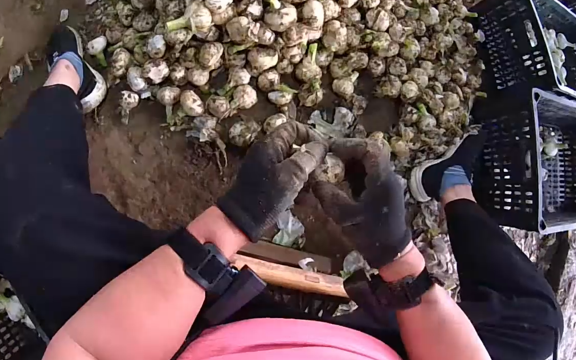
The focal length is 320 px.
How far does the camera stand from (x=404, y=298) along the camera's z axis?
30.4cm

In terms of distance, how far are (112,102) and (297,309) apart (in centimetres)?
52.2

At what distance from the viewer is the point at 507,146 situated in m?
0.589

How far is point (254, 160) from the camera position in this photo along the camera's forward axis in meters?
0.294

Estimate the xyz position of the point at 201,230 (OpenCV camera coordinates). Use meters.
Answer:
(-0.078, 0.045, 0.273)

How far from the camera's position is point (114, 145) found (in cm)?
56.1

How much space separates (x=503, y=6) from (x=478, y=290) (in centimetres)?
68.2

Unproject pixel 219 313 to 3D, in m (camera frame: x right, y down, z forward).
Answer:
(-0.070, 0.135, 0.294)

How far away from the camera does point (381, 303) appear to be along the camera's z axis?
33.6cm

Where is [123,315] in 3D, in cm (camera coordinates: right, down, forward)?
(-14.6, 11.8, 23.2)

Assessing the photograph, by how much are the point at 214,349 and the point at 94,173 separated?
473 millimetres

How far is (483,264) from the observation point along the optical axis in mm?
421

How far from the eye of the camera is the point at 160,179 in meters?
0.581

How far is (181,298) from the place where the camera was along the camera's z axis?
0.837ft

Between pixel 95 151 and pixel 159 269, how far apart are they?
43.2cm

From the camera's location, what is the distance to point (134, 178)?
1.862 ft
